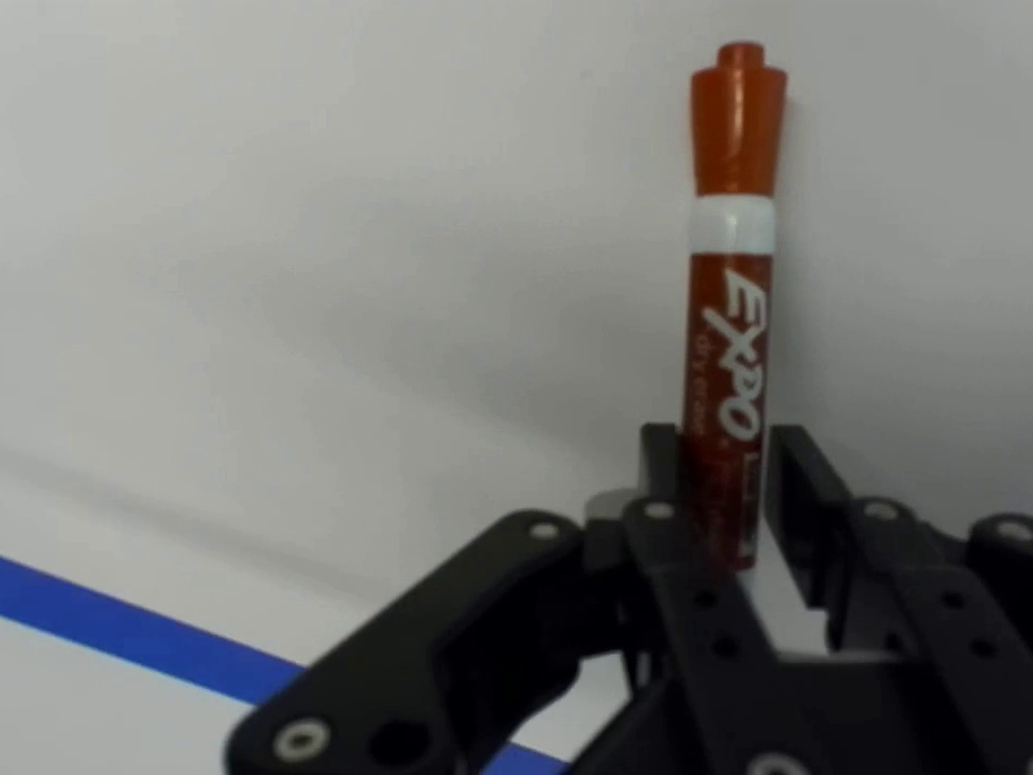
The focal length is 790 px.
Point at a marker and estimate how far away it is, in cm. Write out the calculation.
Pixel: (736, 87)
Edge pixels: (689, 302), (768, 307)
Apparent size = sqrt((768 - 689)^2 + (307 - 302)^2) = 79 px
True size ≈ 1.6 cm
Distance = focal length * true size / apparent size = 790 * 1.6 / 79 = 16.0 cm
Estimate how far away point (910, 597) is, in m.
0.097
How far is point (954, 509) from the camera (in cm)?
19.9
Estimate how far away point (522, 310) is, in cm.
18.0
